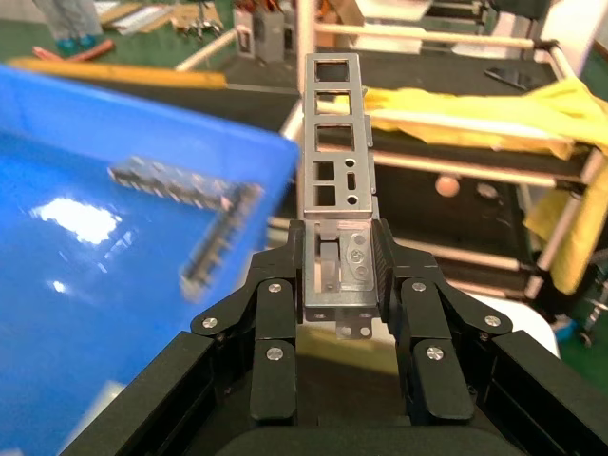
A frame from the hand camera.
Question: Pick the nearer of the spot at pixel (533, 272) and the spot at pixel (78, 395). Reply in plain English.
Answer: Pretty sure it's the spot at pixel (78, 395).

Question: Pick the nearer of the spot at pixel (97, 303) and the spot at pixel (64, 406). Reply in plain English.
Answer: Pretty sure it's the spot at pixel (64, 406).

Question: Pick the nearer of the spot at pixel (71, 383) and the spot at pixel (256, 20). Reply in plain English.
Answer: Pretty sure it's the spot at pixel (71, 383).

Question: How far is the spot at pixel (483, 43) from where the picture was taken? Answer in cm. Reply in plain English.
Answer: Somewhere near 141.0 cm.

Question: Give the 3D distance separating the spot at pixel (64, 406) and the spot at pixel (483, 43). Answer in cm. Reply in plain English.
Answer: Close to 157.8 cm.

